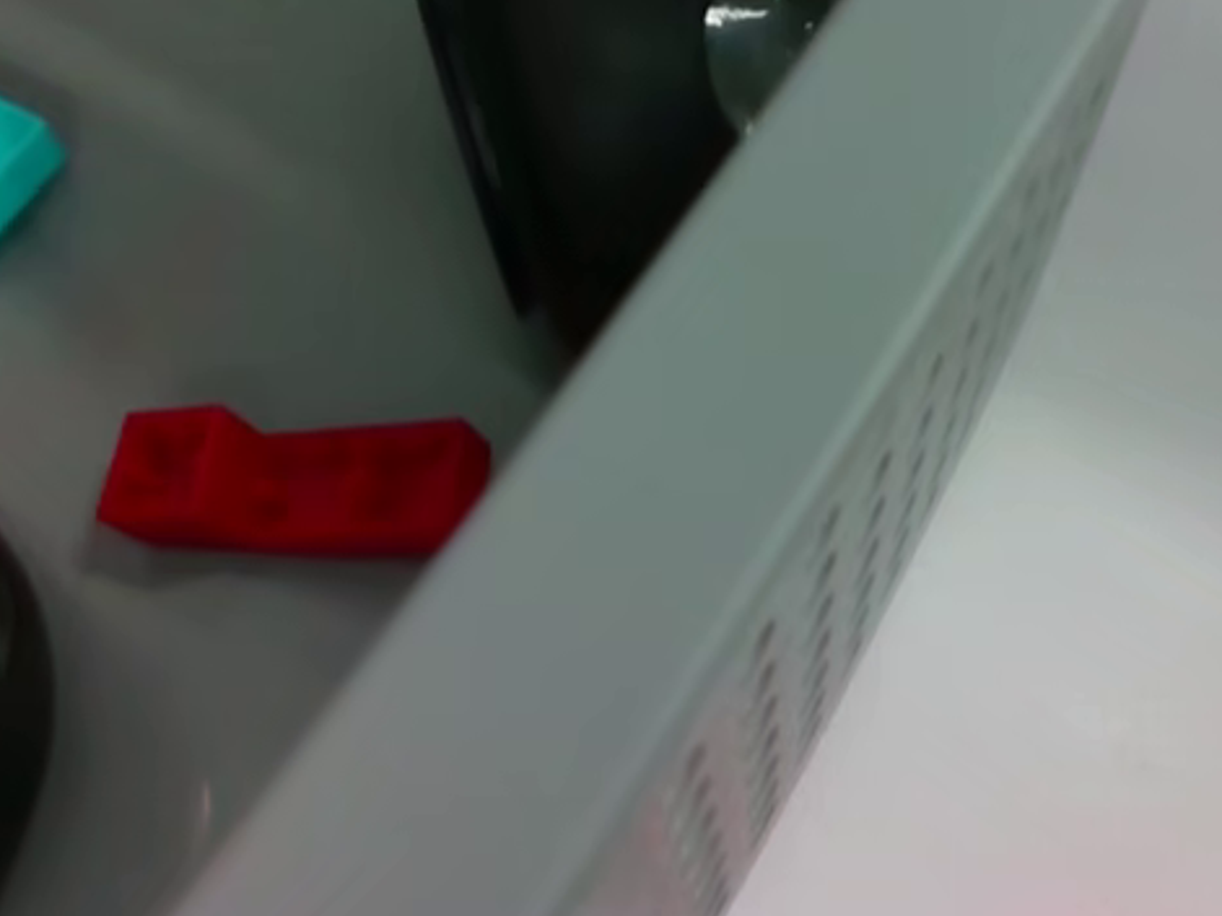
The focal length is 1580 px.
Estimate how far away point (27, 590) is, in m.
0.200
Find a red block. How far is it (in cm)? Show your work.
Location: (291, 478)
Endpoints: (290, 556), (297, 432)
Apparent size = √((297 − 290)² + (556 − 432)²) = 124 px
True size ≈ 1.6 cm
Depth = focal length × true size / apparent size = 1580 × 1.6 / 124 = 20.4 cm
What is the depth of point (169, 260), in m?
0.238
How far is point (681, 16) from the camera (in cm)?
17.9
